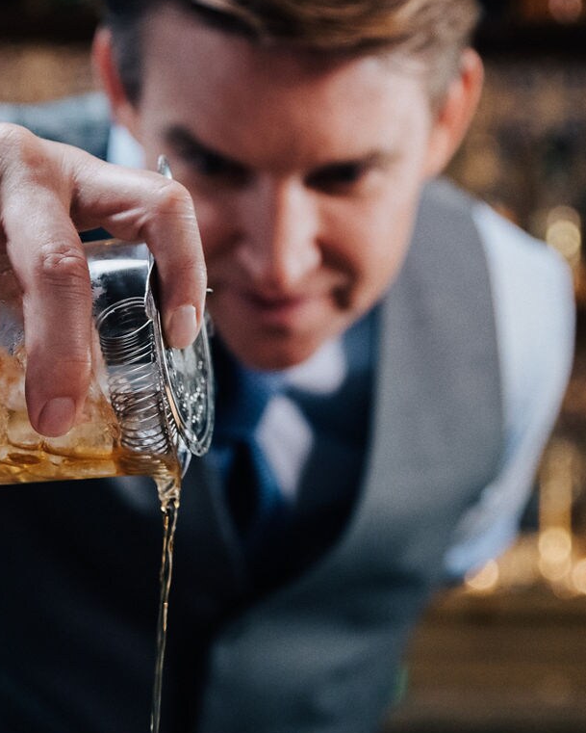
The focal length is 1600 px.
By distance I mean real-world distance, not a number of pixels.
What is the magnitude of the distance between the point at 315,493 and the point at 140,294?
0.77m

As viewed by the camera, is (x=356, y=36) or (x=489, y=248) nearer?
(x=356, y=36)

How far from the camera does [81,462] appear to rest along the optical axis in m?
0.76

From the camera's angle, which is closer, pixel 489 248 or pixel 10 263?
pixel 10 263

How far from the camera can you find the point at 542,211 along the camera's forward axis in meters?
2.92

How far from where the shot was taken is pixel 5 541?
1.40m

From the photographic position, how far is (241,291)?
123 cm

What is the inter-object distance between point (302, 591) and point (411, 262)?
15.2 inches

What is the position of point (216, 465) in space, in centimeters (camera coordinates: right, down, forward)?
(-7, 9, 141)

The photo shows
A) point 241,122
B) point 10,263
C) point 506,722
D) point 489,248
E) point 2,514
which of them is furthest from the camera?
point 506,722

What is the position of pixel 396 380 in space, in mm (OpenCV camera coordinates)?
(100, 14, 1548)

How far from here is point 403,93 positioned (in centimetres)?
127

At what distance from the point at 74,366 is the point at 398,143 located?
631 millimetres

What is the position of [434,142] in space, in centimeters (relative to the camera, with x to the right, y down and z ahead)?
(12, -19, 142)

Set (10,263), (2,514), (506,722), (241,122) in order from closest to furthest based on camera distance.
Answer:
(10,263) < (241,122) < (2,514) < (506,722)

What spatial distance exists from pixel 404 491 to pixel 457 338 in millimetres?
209

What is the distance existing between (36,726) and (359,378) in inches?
18.1

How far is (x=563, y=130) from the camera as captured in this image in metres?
3.04

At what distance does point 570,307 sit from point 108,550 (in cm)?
69

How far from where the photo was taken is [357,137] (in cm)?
122

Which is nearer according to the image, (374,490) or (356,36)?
(356,36)

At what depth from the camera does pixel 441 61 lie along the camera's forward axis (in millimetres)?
1330

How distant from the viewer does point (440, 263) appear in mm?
1686
